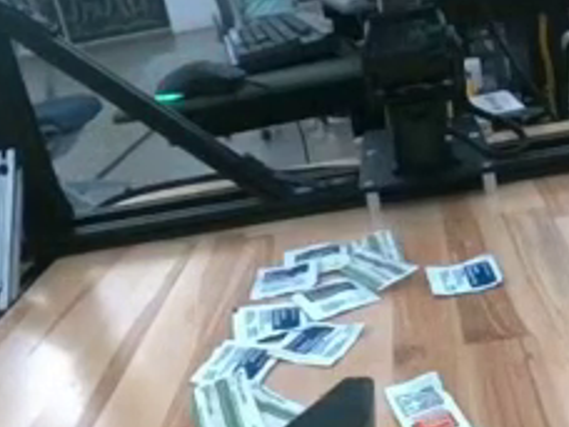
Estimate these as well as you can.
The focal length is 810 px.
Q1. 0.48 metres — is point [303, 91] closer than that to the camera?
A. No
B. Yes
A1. A. No

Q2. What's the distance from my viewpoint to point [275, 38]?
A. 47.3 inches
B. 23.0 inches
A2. A. 47.3 inches

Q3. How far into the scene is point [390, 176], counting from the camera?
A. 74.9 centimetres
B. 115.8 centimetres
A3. A. 74.9 centimetres

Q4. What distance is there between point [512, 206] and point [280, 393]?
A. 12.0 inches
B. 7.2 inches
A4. A. 12.0 inches

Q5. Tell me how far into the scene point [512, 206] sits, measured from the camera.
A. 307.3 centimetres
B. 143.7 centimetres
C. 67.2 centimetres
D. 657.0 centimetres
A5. C. 67.2 centimetres

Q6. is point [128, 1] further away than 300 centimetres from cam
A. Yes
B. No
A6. A. Yes

